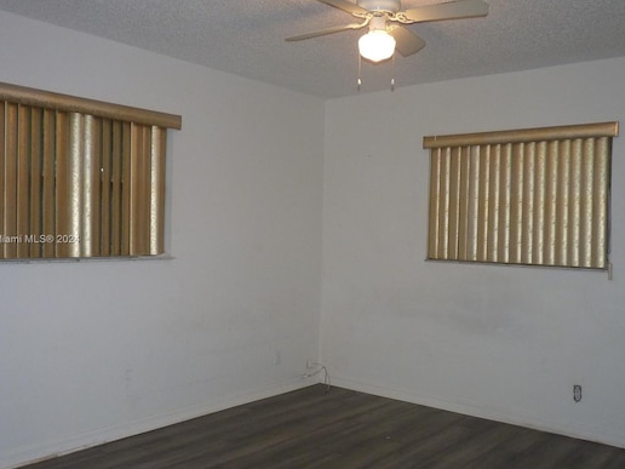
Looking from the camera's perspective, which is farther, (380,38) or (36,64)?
(36,64)

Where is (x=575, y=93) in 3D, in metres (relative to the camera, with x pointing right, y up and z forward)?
(1.88, 1.00, 4.43)

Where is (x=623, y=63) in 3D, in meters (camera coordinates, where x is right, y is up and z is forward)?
(2.13, 1.17, 4.24)

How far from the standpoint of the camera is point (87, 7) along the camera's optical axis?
3480 millimetres

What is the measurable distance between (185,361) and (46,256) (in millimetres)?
1356

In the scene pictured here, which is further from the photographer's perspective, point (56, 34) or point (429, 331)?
point (429, 331)

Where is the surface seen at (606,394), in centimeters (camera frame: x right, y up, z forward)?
(204, -111, 427)

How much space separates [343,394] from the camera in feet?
17.9

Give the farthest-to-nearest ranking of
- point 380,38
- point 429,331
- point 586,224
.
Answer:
1. point 429,331
2. point 586,224
3. point 380,38

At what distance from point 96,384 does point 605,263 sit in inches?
140

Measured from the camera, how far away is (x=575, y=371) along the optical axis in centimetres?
440

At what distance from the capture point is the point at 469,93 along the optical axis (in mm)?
4948

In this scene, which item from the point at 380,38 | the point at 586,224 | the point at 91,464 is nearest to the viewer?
the point at 380,38

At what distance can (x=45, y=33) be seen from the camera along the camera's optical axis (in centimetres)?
376

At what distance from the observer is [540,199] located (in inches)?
180

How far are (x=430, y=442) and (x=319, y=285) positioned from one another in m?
2.02

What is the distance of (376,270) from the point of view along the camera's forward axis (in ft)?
18.0

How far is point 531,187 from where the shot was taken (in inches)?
182

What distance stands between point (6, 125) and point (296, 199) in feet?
8.51

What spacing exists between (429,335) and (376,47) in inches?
112

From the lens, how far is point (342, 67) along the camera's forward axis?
4648 millimetres

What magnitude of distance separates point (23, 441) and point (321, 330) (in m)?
2.86
